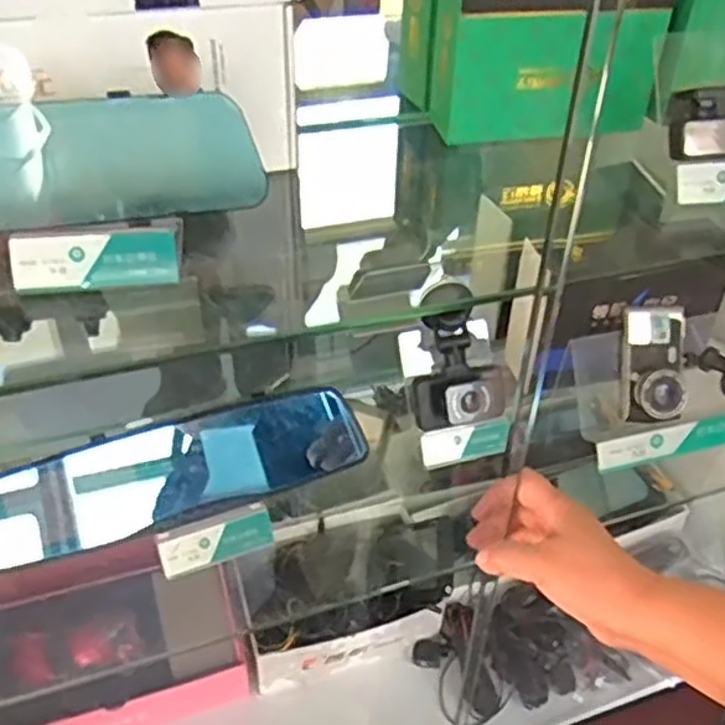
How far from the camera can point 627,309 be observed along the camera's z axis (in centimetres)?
76.4

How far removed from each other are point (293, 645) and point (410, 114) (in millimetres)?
533

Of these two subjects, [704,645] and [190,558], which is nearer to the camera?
[704,645]

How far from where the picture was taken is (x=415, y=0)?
0.647m

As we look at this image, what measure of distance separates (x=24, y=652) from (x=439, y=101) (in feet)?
2.198

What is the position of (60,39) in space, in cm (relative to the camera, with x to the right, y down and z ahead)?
(-18.0, -19.3, 49.8)

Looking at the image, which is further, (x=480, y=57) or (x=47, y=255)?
(x=480, y=57)

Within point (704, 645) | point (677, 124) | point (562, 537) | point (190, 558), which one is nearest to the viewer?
point (704, 645)

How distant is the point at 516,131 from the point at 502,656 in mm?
572

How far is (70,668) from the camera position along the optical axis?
2.771 ft

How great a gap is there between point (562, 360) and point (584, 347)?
2.8 cm

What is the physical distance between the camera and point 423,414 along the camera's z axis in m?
0.762

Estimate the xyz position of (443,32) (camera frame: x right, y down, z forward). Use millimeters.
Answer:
(62, -249, 612)

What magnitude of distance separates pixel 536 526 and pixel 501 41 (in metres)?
0.345

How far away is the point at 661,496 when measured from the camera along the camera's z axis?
0.998 meters

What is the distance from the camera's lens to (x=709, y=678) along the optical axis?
1.319 ft

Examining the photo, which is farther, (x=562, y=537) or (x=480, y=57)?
(x=480, y=57)

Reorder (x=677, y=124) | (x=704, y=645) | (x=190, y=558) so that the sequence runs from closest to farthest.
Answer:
1. (x=704, y=645)
2. (x=677, y=124)
3. (x=190, y=558)

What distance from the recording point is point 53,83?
0.511 metres

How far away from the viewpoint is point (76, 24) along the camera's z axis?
0.496 m

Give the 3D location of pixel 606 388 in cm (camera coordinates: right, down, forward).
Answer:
(23.5, 2.5, 76.8)

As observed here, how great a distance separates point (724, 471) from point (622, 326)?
300mm

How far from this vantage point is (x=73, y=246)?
0.475 metres
